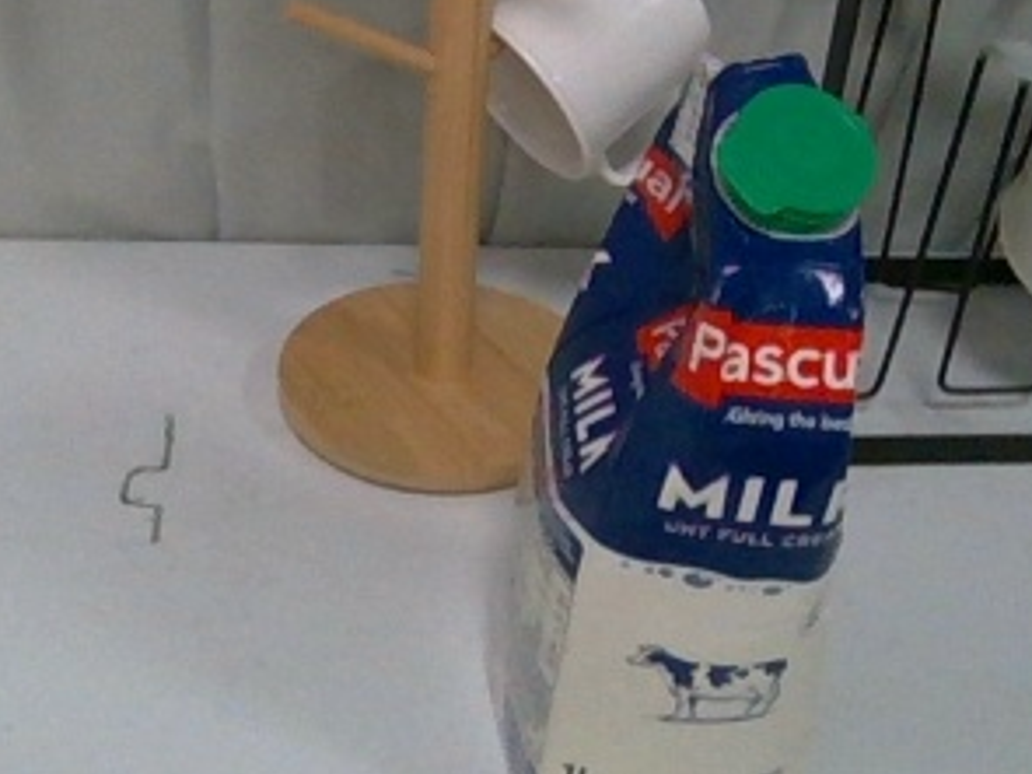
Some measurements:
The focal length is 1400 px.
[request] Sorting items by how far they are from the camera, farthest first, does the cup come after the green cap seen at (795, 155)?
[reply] no
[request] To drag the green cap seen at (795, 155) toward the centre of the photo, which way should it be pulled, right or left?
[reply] left
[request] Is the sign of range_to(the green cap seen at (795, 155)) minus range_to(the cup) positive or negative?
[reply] negative
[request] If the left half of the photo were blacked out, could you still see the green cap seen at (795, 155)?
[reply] yes
